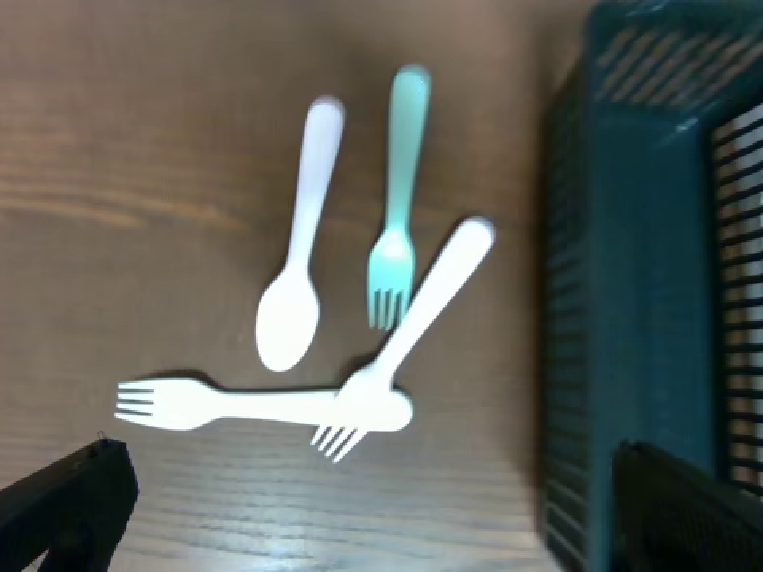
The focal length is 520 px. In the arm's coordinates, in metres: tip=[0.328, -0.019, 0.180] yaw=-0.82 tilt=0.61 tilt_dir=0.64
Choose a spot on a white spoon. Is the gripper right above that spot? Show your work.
White spoon: pixel (288, 307)
Where the gripper would land: (336, 400)
Gap right in the image ≈ -0.028 m
Gap up in the image ≈ 0.049 m
Image right, in the arm's axes = (cos(yaw), sin(yaw)) = (cos(-0.82), sin(-0.82)) = (0.682, -0.731)
Image up, in the arm's axes = (-sin(yaw), cos(yaw)) = (0.731, 0.682)
Move = gap right × image right + gap up × image up = -0.028 × (0.682, -0.731) + 0.049 × (0.731, 0.682) = (0.017, 0.054) m
New position = tip + move = (0.328, -0.019) + (0.017, 0.054) = (0.345, 0.035) m
Length of the move = √(0.017² + 0.054²) = 0.057 m
Lined up (within 0.02 m)? 0.057 ≥ 0.02, so no
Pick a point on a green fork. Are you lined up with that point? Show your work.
Green fork: pixel (390, 262)
Where the gripper would land: (336, 400)
Gap right in the image ≈ 0.029 m
Gap up in the image ≈ 0.077 m
Image right, in the arm's axes = (cos(yaw), sin(yaw)) = (cos(-0.82), sin(-0.82)) = (0.682, -0.731)
Image up, in the arm's axes = (-sin(yaw), cos(yaw)) = (0.731, 0.682)
Move = gap right × image right + gap up × image up = 0.029 × (0.682, -0.731) + 0.077 × (0.731, 0.682) = (0.076, 0.031) m
New position = tip + move = (0.328, -0.019) + (0.076, 0.031) = (0.404, 0.012) m
Length of the move = √(0.076² + 0.031²) = 0.082 m
Lined up (within 0.02 m)? 0.082 ≥ 0.02, so no
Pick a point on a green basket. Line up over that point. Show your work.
Green basket: pixel (704, 359)
Where the gripper would land: (336, 400)
Gap right in the image ≈ 0.218 m
Gap up in the image ≈ 0.024 m
Image right, in the arm's axes = (cos(yaw), sin(yaw)) = (cos(-0.82), sin(-0.82)) = (0.682, -0.731)
Image up, in the arm's axes = (-sin(yaw), cos(yaw)) = (0.731, 0.682)
Move = gap right × image right + gap up × image up = 0.218 × (0.682, -0.731) + 0.024 × (0.731, 0.682) = (0.166, -0.143) m
New position = tip + move = (0.328, -0.019) + (0.166, -0.143) = (0.494, -0.162) m
Length of the move = √(0.166² + (-0.143)²) = 0.219 m
Lined up before moving (within 0.02 m)? 0.219 ≥ 0.02, so no
